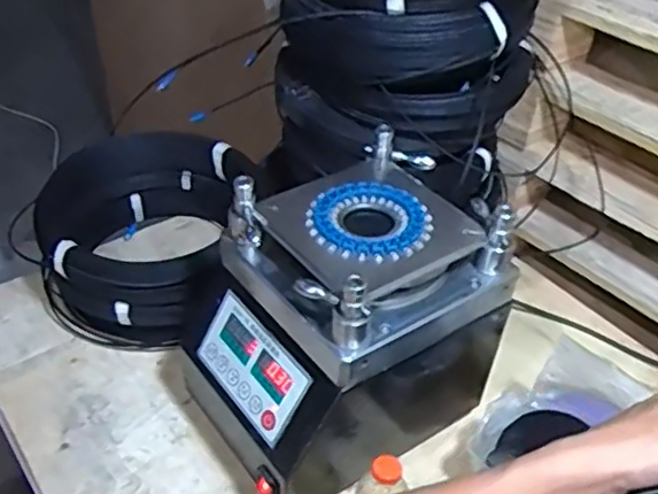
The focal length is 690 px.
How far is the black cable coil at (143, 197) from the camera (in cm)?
97.7
